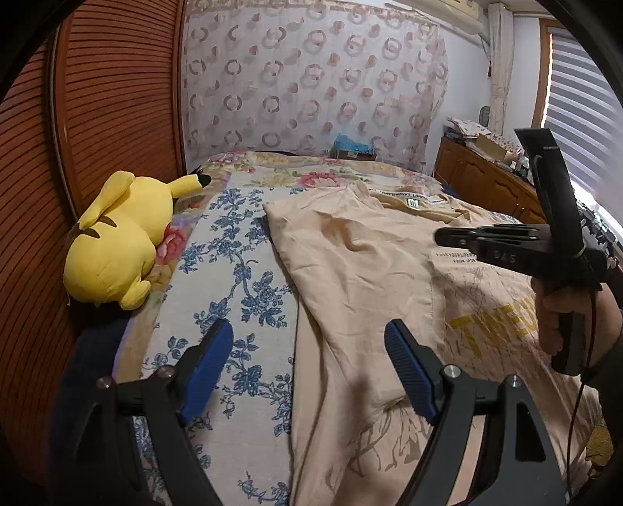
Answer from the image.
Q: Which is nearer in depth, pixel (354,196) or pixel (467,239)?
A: Pixel (467,239) is the nearer one.
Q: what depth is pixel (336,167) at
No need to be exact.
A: Estimated at 123 centimeters.
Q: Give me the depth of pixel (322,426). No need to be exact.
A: It's 10 centimeters away.
